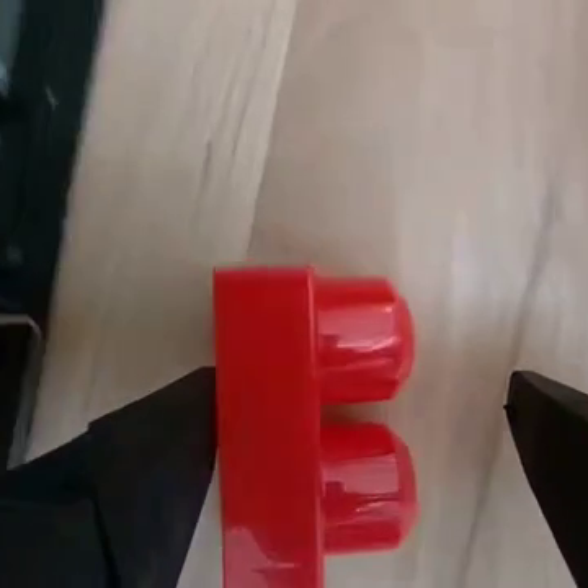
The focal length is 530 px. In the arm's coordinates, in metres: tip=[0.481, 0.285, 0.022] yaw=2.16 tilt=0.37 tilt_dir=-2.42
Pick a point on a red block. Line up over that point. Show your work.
Red block: pixel (312, 427)
Spot straight below the gripper: (375, 384)
Offset right in the image ≈ -0.011 m
Offset up in the image ≈ -0.002 m
Image right, in the arm's axes = (cos(yaw), sin(yaw)) = (cos(2.16), sin(2.16)) = (-0.556, 0.831)
Image up, in the arm's axes = (-sin(yaw), cos(yaw)) = (-0.831, -0.556)
Move = offset right × image right + offset up × image up = -0.011 × (-0.556, 0.831) + (-0.002) × (-0.831, -0.556) = (0.008, -0.008) m
Target = tip + move = (0.481, 0.285) + (0.008, -0.008) = (0.489, 0.277) m
Distance to move = √(0.008² + (-0.008)²) = 0.011 m
Already lined up (within 0.02 m)? 0.011 < 0.02, so yes
